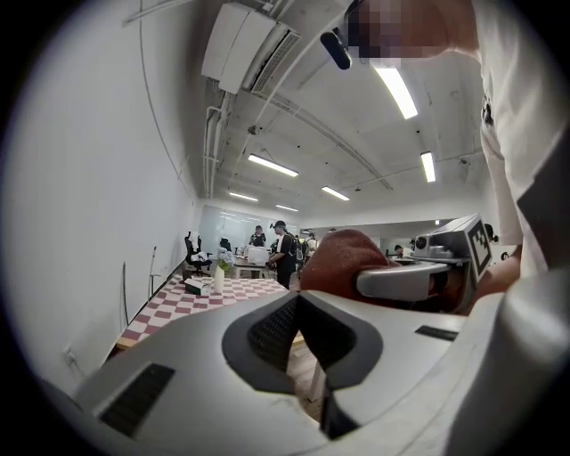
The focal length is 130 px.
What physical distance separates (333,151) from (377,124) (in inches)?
40.32

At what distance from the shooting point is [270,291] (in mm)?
962

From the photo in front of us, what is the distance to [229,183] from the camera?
4.265 m

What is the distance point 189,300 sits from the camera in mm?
578

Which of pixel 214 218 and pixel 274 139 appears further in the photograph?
pixel 214 218

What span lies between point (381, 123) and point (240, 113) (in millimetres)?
2386

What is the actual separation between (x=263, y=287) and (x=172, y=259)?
2.499 m

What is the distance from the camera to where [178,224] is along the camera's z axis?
2352 mm

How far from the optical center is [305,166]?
3.160 meters

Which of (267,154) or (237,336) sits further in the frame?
(267,154)

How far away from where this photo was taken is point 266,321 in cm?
6.5

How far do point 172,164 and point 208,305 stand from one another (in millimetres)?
1933

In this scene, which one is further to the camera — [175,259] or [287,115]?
[175,259]

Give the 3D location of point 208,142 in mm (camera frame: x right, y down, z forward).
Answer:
(-1378, -1374, 1825)

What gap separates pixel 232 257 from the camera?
0.879m

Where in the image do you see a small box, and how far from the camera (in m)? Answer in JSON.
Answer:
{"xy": [196, 287], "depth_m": 0.674}

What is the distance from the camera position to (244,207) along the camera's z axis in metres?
4.316

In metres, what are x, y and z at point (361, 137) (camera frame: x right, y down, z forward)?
(1.240, -1.578, 2.038)
